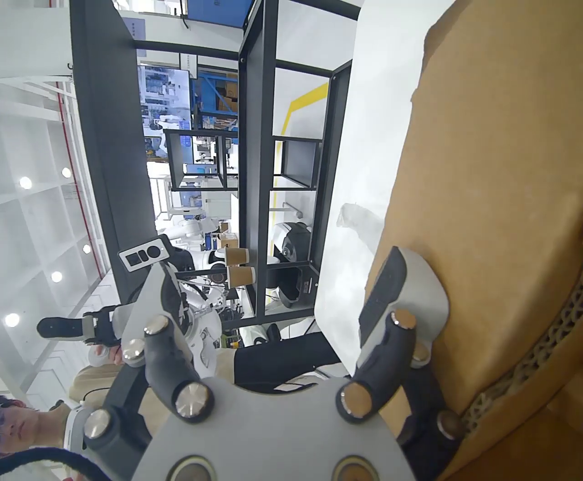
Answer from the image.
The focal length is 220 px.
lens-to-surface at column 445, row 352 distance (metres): 0.08
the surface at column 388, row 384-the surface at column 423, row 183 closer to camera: surface at column 388, row 384
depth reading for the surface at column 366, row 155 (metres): 0.34
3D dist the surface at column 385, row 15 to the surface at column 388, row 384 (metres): 0.42
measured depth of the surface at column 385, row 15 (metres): 0.27
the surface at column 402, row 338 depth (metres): 0.07
